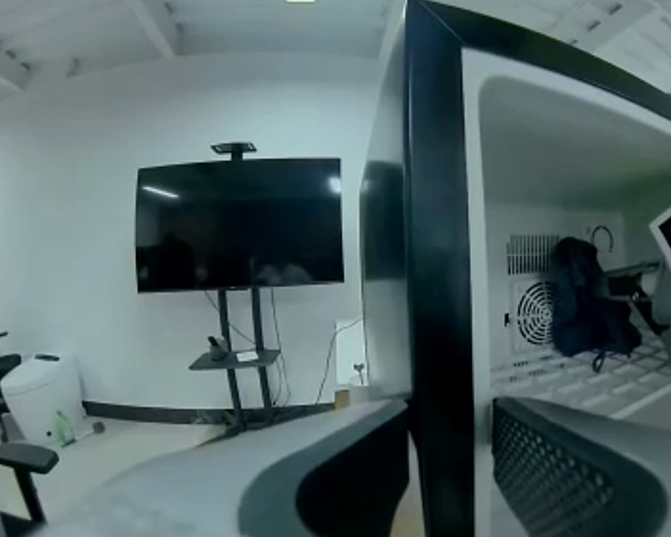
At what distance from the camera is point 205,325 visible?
2079 millimetres

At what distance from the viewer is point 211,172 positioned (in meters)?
1.72

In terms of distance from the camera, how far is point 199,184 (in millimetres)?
1731

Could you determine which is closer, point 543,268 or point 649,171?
point 649,171

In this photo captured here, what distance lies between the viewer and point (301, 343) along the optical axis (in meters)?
1.99

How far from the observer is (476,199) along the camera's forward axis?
89 mm

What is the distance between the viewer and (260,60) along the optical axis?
2.13 meters

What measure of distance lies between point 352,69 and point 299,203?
4.363ft

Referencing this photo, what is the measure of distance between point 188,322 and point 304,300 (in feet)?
2.81

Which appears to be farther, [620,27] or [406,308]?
[620,27]

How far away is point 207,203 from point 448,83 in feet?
6.03

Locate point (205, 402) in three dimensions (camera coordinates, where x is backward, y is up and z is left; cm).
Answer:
(-210.9, -94.8, 98.7)

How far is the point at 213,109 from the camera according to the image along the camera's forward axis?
2.14 meters

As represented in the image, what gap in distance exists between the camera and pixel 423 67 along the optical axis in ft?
0.28

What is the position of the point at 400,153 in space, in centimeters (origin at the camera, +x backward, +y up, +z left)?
(-9.1, 3.8, -2.0)

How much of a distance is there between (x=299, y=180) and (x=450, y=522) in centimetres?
169.3

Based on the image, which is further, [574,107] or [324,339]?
[324,339]

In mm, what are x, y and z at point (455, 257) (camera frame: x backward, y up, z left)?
(-88, 4, -38)

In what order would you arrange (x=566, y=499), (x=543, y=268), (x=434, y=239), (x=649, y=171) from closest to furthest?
(x=566, y=499) < (x=434, y=239) < (x=649, y=171) < (x=543, y=268)

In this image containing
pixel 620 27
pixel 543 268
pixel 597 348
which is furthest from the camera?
pixel 620 27

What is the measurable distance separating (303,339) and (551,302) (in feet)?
6.00

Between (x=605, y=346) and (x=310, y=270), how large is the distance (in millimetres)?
1518

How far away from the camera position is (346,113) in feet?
6.85
